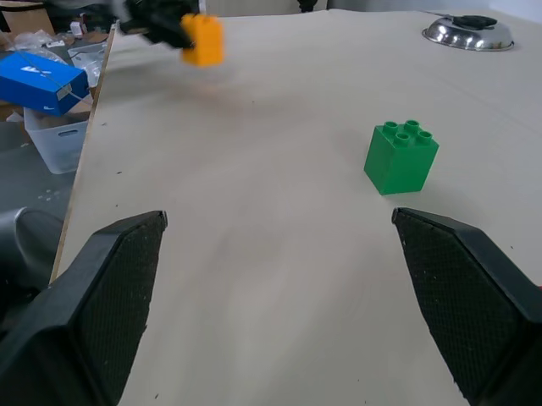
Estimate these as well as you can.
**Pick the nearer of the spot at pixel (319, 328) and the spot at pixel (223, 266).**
The spot at pixel (319, 328).

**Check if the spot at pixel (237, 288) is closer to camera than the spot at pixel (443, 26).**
Yes.

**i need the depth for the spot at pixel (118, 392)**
Around 6.7 centimetres.

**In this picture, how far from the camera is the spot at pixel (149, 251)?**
Around 8.8 centimetres.

